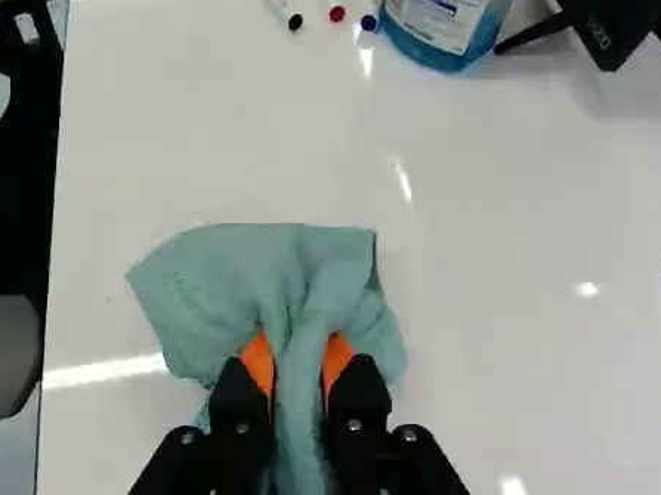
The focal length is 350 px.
### Range to pixel (x=266, y=142) (cm)? Answer in JSON.
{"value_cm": 32.1}

### Range to pixel (x=457, y=83) (cm)? Answer in JSON.
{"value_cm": 36.3}

### Range to pixel (x=398, y=113) (cm)? Answer in JSON.
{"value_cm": 34.2}

